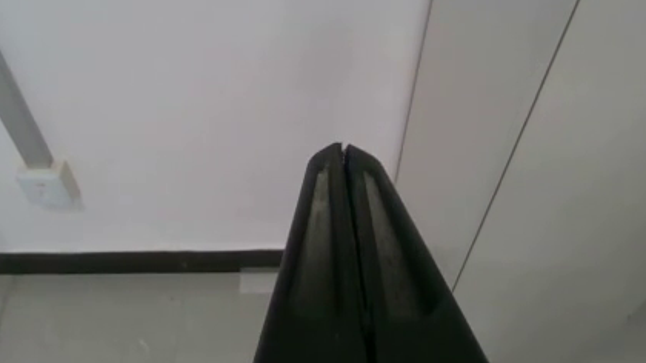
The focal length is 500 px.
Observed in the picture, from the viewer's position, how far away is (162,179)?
0.779m

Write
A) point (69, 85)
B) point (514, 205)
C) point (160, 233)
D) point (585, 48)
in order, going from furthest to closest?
point (160, 233) > point (69, 85) > point (514, 205) > point (585, 48)

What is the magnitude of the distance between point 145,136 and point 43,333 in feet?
1.451

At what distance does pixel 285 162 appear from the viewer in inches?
30.16

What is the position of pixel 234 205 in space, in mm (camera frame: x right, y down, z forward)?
(-146, 39, 833)

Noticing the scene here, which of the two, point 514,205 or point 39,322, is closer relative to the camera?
point 514,205

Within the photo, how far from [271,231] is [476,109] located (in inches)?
20.10

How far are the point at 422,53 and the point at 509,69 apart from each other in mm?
255

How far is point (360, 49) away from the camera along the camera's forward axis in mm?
628

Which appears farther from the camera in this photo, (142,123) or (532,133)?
(142,123)

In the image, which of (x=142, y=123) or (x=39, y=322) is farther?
(x=39, y=322)

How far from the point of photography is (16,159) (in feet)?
2.410

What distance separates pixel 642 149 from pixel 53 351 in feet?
2.972

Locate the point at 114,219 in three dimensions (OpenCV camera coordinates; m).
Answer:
(-0.353, 0.063, 0.846)

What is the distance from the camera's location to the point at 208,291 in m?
0.939

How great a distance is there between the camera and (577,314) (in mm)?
608

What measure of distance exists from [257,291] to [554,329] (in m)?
0.511

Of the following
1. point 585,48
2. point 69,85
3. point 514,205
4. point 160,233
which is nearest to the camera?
point 585,48

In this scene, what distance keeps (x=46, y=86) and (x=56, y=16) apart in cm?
11.0

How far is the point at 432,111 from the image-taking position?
0.585 m

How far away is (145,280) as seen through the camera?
3.109 feet

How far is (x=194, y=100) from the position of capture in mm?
675

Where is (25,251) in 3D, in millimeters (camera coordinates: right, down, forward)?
(-542, 127, 900)
